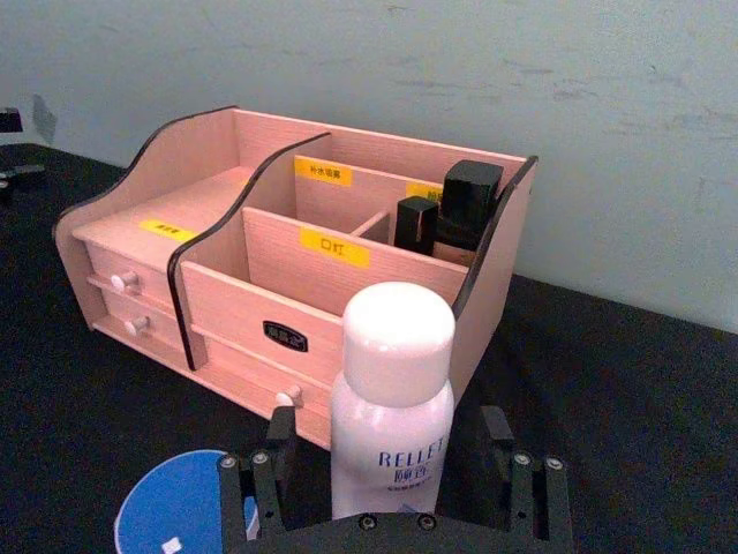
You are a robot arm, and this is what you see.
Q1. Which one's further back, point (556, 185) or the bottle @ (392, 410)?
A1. point (556, 185)

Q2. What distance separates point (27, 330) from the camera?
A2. 35.3cm

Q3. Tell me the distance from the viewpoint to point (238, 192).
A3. 38.7cm

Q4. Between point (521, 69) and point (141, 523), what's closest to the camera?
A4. point (141, 523)

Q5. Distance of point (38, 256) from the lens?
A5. 44.9cm

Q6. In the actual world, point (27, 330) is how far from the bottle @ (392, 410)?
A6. 34.6cm

